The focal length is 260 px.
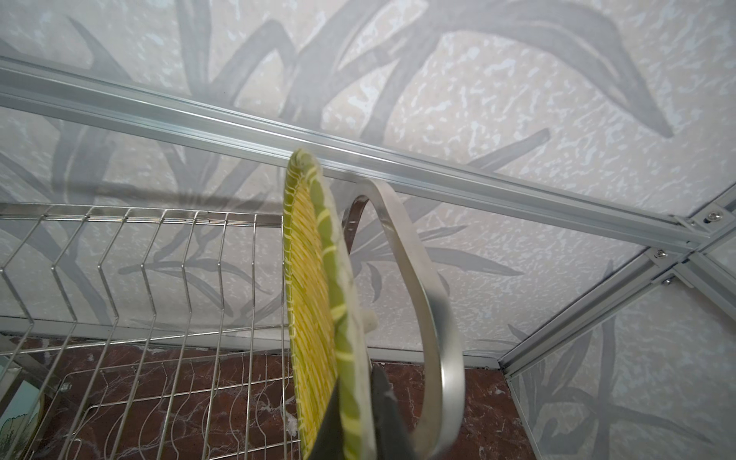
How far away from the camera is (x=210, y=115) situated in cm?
22.2

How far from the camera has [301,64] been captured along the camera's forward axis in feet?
0.732

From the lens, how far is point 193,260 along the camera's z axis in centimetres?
37.2

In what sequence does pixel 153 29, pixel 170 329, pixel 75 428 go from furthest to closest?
pixel 170 329 → pixel 75 428 → pixel 153 29

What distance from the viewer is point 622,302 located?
1.361 feet

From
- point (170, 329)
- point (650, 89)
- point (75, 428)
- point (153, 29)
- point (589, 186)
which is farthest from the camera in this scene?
point (170, 329)

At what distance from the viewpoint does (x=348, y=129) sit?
0.261m

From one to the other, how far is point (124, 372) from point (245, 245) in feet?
0.919

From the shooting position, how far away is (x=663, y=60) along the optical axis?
0.755ft

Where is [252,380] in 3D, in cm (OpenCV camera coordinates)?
(-17.7, 23.4, 43.6)

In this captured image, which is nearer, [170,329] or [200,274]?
[200,274]

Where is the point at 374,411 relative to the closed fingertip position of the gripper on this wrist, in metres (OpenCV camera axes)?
(0.006, -0.003, -0.022)

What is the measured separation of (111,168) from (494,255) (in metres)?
0.493

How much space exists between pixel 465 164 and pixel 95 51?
0.349 metres

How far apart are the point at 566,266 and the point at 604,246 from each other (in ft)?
0.175

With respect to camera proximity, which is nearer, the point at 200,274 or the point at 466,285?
the point at 200,274

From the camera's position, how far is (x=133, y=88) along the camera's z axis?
0.711ft

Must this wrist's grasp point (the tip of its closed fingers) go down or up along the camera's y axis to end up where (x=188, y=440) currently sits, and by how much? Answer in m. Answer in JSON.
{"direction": "down", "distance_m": 0.226}

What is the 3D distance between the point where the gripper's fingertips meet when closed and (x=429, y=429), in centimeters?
4.6

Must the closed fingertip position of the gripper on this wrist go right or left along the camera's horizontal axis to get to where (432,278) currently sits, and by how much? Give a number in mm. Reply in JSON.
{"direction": "right", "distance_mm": 36}

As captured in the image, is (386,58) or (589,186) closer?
(386,58)

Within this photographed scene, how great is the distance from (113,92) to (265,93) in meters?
0.118

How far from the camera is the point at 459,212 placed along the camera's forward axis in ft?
1.104

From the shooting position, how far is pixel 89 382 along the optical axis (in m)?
0.382

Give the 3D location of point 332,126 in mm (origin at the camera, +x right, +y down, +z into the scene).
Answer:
(-26, -98, 258)

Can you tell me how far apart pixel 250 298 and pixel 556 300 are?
54.0cm

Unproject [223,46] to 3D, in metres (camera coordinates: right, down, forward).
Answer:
(-0.110, -0.142, 0.212)
